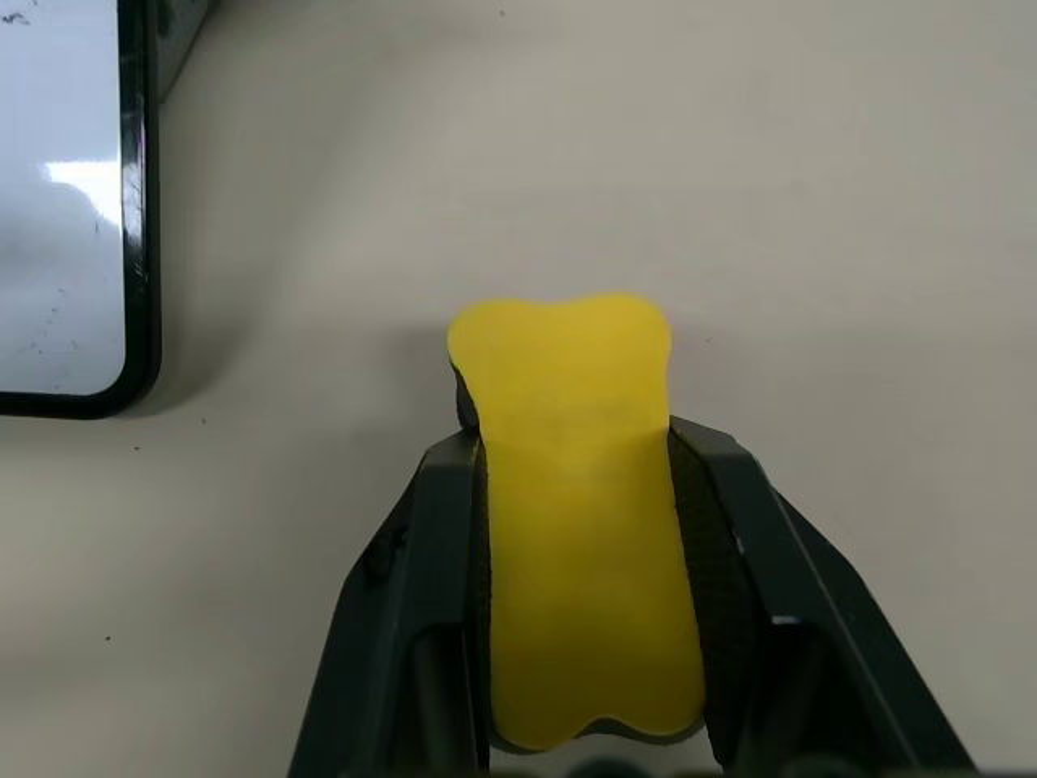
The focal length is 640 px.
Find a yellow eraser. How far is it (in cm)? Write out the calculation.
Location: (567, 488)
Opposite edges: (555, 303), (599, 722)
Apparent size = √((599 - 555)² + (722 - 303)²) = 421 px
Actual size ≈ 6.0 cm
Depth = focal length × actual size / apparent size = 640 × 6.0 / 421 = 9.1 cm
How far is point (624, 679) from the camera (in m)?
0.075
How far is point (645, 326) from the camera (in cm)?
10.2
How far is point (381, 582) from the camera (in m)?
0.065
